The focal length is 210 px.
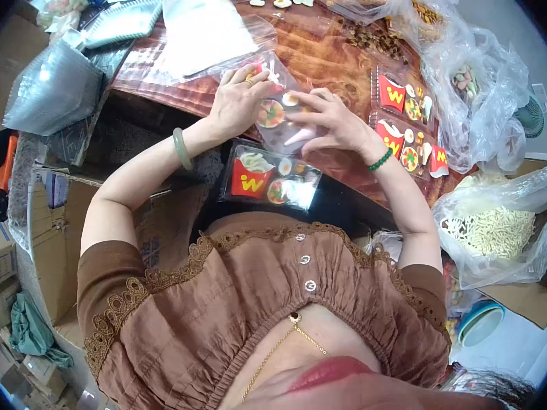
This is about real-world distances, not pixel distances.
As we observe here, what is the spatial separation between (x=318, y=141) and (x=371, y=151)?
0.314 feet

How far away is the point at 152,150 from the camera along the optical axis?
269mm

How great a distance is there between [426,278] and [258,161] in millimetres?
357

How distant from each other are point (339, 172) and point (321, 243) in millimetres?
214

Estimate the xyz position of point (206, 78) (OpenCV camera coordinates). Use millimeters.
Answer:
(-127, -245, 336)

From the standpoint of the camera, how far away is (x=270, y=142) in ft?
1.195

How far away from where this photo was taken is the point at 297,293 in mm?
192

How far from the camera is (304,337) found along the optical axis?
0.518 ft

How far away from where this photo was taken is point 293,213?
480 millimetres

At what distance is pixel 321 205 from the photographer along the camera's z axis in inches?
20.49

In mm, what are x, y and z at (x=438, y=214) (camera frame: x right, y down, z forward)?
(458, 24, 448)

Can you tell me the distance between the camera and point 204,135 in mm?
285

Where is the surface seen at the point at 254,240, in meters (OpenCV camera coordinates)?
(-0.022, 0.040, 0.231)

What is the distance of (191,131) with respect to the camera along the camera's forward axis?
28.4 centimetres

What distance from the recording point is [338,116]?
0.307 m

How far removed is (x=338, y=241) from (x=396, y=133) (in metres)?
0.304

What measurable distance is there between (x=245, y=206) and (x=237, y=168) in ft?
0.282
